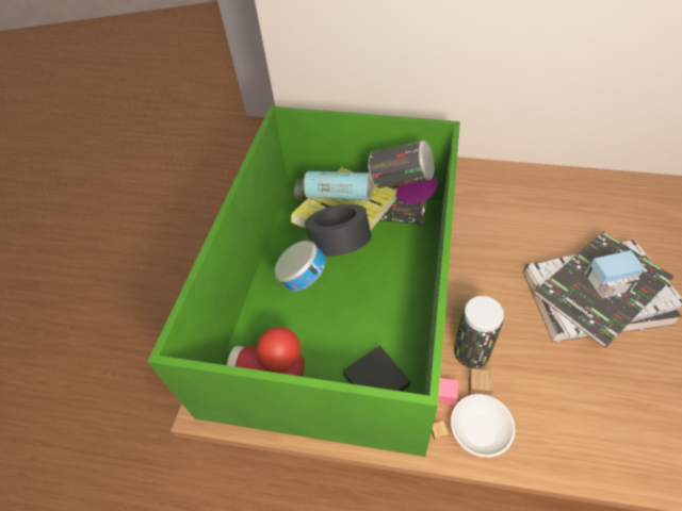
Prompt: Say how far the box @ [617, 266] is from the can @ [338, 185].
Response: 53.6 centimeters.

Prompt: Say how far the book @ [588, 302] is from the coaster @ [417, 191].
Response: 39.6 centimeters.

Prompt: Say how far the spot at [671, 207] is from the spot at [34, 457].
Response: 184.4 centimeters.

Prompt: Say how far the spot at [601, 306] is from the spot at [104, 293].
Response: 165.2 centimeters.

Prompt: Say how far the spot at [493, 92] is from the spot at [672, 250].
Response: 51.7 centimeters.

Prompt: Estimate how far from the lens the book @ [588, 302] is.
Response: 89.5 centimeters.

